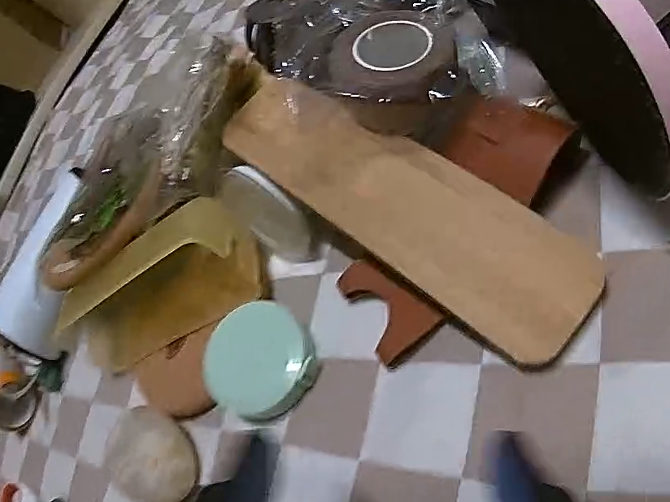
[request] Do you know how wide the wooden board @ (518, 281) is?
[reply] 42 millimetres
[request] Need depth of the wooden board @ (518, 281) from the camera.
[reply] 150 millimetres
